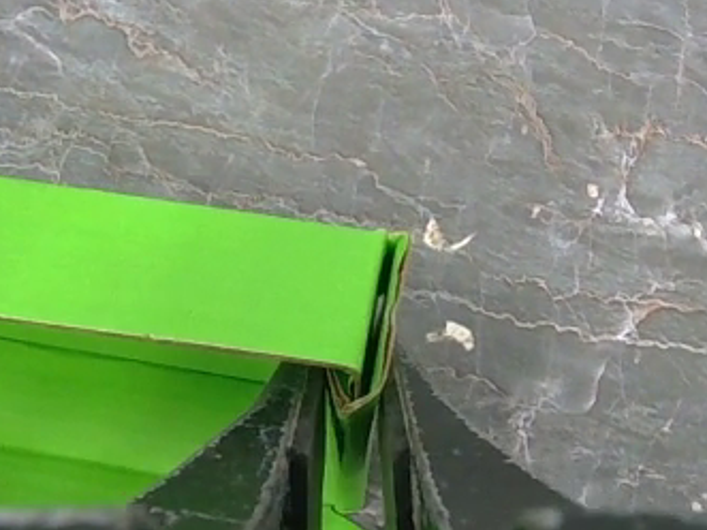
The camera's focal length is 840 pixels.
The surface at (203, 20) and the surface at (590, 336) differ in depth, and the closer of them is the surface at (590, 336).
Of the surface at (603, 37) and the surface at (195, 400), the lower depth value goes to the surface at (195, 400).
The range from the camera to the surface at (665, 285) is 7.8 inches.
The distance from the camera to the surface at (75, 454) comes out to 7.0 inches.
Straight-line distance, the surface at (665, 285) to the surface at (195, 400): 4.4 inches.
